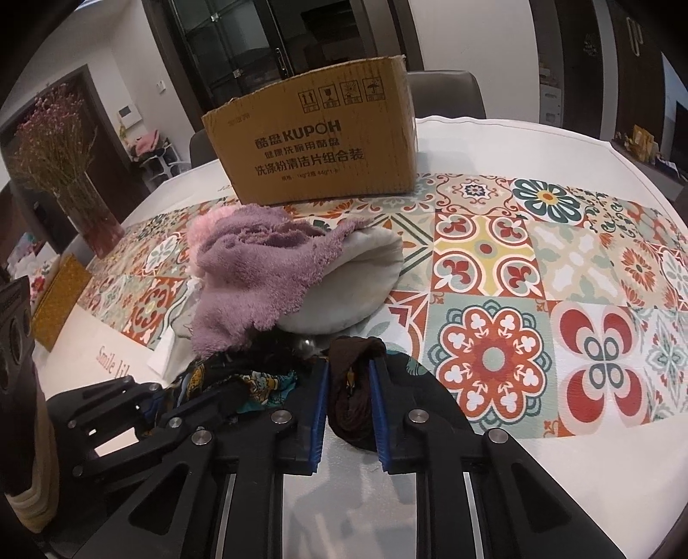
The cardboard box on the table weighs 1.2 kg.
Operator: Guess how far the patterned table runner at pixel (495, 267) is from the lens. Give it in centimeters.
Robot: 18.5
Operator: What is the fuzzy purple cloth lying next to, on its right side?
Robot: A whitish cloth item
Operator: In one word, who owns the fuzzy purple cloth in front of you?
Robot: Unknown
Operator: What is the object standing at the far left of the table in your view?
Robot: It is a glass vase holding dried pinkish flowers.
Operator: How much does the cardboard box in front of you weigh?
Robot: The cardboard box weighs 1.2 kg.
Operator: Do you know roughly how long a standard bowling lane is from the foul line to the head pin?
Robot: It is about 18.3 metres, or 60 feet, long.
